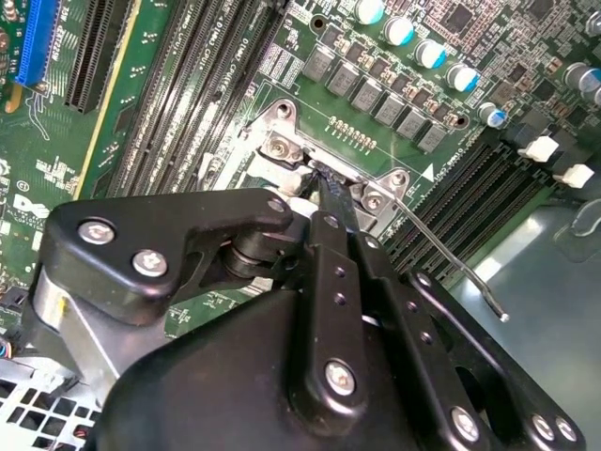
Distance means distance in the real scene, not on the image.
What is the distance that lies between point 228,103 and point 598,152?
0.152 meters

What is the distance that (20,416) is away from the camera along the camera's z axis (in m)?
0.238

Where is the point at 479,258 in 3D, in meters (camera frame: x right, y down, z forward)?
(0.088, 0.018, 0.181)

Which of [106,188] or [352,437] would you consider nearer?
[352,437]

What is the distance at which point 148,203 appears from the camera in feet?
0.286

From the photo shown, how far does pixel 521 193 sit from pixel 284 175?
0.335 ft

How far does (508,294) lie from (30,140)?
217mm

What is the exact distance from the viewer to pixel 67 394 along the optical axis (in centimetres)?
25.6

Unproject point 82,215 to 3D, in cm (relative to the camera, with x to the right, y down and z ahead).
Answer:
(-4.3, -0.1, 7.3)

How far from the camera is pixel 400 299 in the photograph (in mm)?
98

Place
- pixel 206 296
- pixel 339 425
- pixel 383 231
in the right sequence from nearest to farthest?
pixel 339 425 → pixel 383 231 → pixel 206 296

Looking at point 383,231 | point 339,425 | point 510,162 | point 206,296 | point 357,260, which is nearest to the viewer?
point 339,425

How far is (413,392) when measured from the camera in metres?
0.075

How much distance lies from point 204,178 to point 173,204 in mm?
69

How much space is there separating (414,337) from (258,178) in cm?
9.5

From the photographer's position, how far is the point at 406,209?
0.501ft

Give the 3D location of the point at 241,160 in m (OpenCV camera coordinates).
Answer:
(-0.024, -0.026, 0.154)

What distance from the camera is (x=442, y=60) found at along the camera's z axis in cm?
12.7

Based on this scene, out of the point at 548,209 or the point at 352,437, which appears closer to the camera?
the point at 352,437

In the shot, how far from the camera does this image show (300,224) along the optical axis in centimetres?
12.6

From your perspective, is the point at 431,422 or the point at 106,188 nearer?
the point at 431,422

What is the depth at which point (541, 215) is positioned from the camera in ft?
0.553

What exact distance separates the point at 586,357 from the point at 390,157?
0.100m
